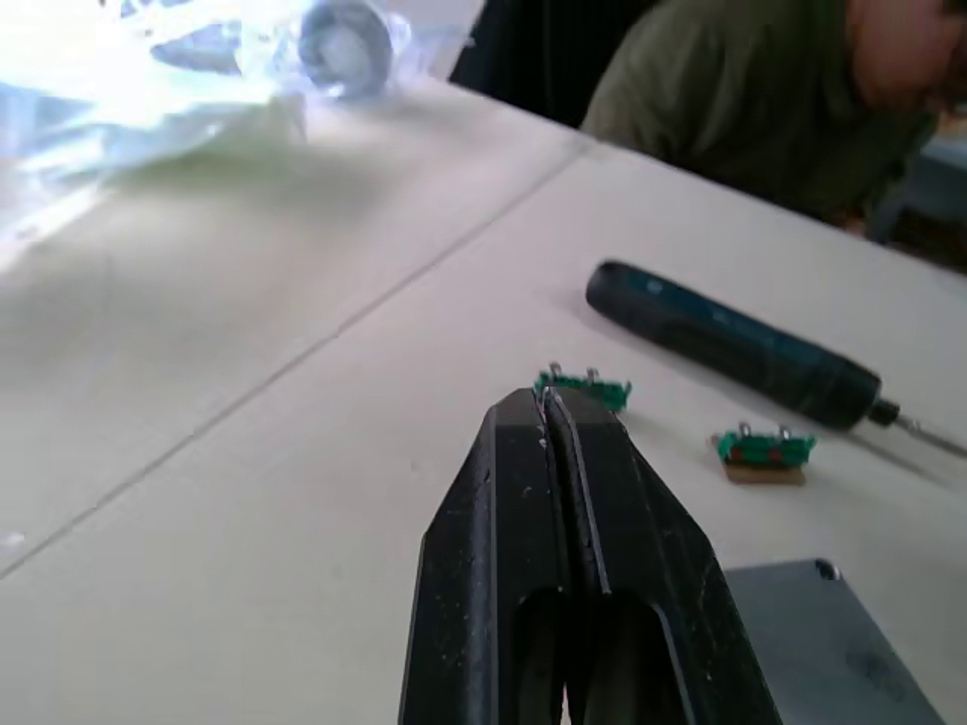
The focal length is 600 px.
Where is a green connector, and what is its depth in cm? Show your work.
Pixel: (609, 393)
Endpoints: (539, 376), (629, 396)
Apparent span = √((629 - 539)² + (396 - 376)²) = 92 px
True span ≈ 4.5 cm
Depth = focal length × true span / apparent span = 600 × 4.5 / 92 = 29.3 cm
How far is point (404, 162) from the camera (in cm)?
48.9
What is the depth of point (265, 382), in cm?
28.2
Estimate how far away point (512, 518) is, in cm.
6.2
